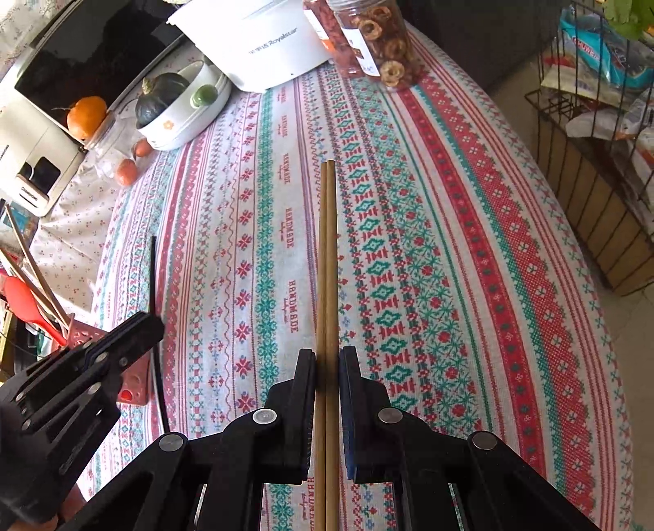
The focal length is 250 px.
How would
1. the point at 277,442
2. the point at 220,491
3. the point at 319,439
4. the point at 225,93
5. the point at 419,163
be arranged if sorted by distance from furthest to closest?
1. the point at 225,93
2. the point at 419,163
3. the point at 319,439
4. the point at 277,442
5. the point at 220,491

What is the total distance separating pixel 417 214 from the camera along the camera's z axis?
20.4cm

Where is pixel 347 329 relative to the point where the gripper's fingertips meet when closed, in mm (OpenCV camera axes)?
(11, -1, 67)

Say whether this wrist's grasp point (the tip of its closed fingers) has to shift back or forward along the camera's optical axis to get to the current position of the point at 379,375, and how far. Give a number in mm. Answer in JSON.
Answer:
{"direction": "forward", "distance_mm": 46}

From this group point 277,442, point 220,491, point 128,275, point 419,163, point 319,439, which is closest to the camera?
point 220,491

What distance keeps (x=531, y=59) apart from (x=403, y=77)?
0.69 meters

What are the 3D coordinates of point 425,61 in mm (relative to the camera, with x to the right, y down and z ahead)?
(108, -236, 261)

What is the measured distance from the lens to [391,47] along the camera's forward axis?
0.21 m

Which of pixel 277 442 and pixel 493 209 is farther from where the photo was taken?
pixel 493 209

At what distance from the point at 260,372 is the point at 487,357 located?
0.511 feet

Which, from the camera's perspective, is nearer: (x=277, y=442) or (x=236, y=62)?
(x=277, y=442)

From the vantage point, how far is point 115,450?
25.3cm

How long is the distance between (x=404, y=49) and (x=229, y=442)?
1.027 feet

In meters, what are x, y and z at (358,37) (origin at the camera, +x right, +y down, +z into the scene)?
(0.027, -0.212, 0.209)

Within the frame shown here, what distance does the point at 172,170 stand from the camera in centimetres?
39.6

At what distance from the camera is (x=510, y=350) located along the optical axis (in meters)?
0.14

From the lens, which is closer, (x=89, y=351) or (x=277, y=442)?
(x=277, y=442)

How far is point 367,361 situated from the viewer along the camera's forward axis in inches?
7.15

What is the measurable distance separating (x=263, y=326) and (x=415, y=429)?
0.572ft

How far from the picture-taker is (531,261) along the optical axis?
152 millimetres

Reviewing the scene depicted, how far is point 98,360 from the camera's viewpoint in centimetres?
12.4

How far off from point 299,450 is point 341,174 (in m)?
0.23

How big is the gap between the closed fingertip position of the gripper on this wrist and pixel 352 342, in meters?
0.06

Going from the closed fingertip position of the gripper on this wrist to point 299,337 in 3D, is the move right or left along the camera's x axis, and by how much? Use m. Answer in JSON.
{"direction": "left", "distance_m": 0.021}

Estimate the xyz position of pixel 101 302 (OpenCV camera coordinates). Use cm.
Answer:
(-34.5, 4.3, 36.5)

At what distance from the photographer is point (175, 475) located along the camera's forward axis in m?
0.05

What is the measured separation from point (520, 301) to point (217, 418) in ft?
0.76
